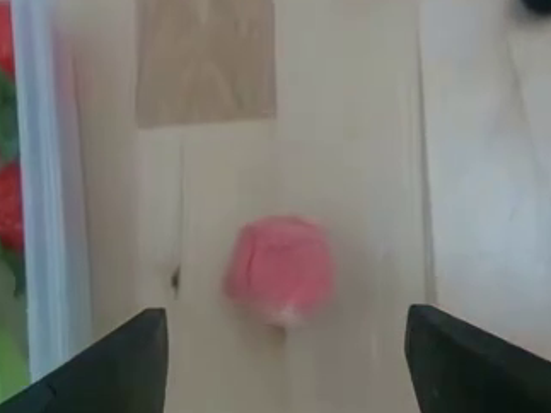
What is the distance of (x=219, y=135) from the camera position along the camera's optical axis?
0.574 ft

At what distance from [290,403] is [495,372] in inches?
3.69

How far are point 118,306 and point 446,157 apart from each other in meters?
0.11

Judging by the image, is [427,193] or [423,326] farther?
[427,193]

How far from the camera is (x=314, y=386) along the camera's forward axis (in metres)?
0.16

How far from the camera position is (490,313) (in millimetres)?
158

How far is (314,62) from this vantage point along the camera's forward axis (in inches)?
6.89

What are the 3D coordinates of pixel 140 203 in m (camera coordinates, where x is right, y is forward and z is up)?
(-0.043, 0.175, 0.001)

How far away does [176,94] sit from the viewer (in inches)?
7.04

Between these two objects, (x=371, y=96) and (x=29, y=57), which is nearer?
(x=29, y=57)

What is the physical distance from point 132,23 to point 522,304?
0.15 metres

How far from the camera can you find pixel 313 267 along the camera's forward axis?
146 millimetres

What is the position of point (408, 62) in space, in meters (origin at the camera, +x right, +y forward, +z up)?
(0.039, 0.172, 0.043)

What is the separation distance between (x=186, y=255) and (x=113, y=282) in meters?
0.03

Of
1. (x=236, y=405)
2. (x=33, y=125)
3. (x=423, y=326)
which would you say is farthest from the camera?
(x=236, y=405)

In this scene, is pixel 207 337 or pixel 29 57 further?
pixel 207 337

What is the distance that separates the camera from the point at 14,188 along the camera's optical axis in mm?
148

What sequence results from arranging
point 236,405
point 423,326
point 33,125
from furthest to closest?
point 236,405 → point 33,125 → point 423,326

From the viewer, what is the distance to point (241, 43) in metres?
0.18

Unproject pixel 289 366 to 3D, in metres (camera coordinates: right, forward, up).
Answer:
(0.004, 0.162, -0.047)

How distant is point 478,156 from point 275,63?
6.7 centimetres

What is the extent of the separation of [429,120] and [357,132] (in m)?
0.02

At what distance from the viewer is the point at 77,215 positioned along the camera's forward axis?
6.23 inches
